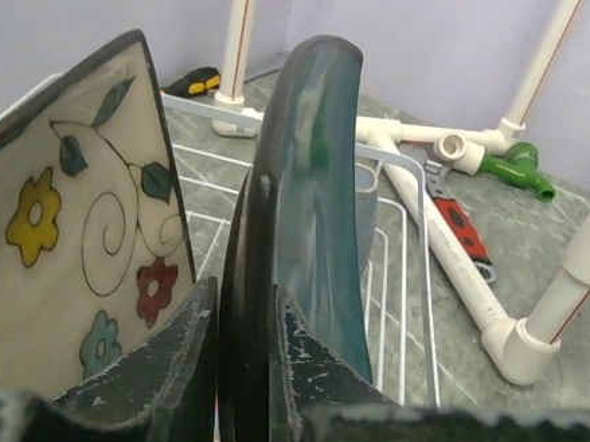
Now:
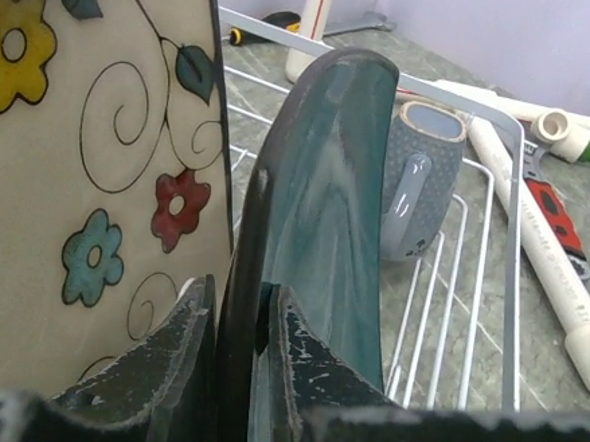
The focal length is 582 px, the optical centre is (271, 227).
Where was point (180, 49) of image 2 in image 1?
[143, 168]
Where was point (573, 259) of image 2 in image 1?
[480, 266]
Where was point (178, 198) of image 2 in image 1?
[153, 282]
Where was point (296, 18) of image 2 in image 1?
[216, 72]
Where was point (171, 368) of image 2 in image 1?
on the gripper
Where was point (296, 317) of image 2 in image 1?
on the gripper
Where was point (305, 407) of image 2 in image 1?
on the gripper
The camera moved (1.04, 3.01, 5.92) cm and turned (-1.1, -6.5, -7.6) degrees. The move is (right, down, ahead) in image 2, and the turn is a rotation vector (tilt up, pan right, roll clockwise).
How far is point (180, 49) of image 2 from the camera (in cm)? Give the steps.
In image 1: (143, 168)
Lens distortion: small
Without the rotation = (143, 168) rotated by (1.1, 6.5, 7.6) degrees = (220, 146)
Shift in y = 146 - 49 = 97 px
Pixels from centre = 146 - 227 = -81 px
Depth = (focal length · move down - pixels from centre · move ahead) / shift = (582 · 3.01 - (-81) · 5.92) / 97 = (1751.82 - (-479.52)) / 97 = 2231.34 / 97 = 23.0 cm
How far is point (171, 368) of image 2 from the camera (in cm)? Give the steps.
In image 1: it moves with the camera, so can't triangulate
Estimated depth ≈ 8.9 cm
